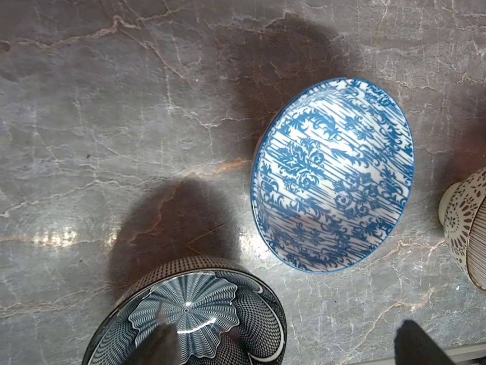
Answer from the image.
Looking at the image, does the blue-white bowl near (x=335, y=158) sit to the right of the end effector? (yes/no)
Yes
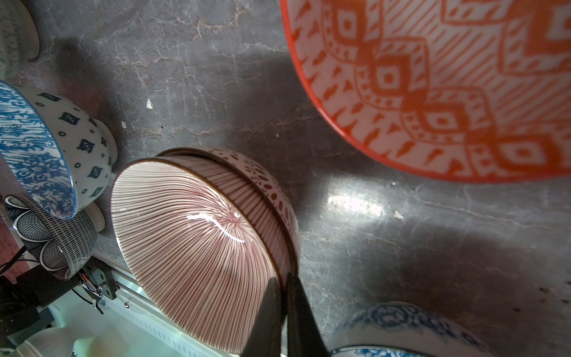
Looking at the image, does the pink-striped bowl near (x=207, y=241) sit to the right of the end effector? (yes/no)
No
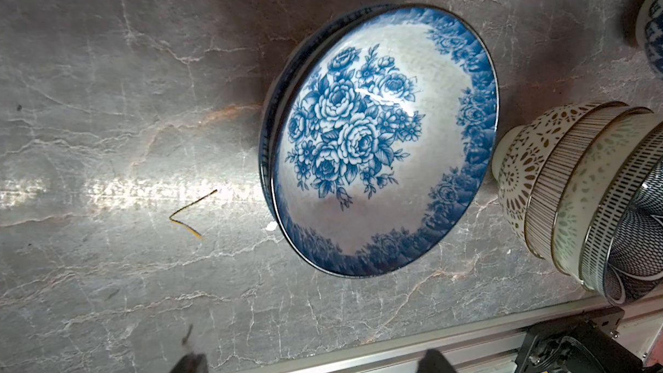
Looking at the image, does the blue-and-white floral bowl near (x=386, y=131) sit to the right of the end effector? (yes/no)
Yes
